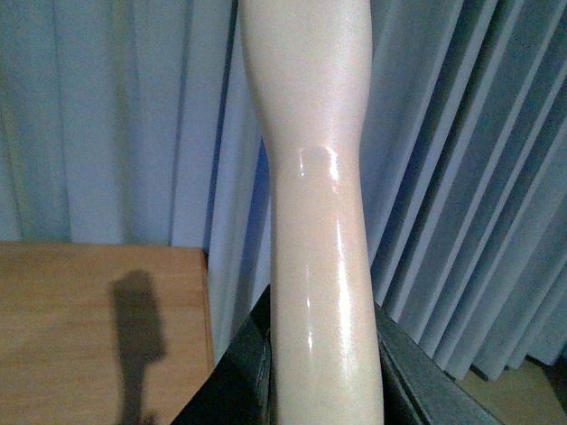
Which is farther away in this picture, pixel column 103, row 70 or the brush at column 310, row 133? pixel column 103, row 70
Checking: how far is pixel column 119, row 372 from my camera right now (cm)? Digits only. 50.1
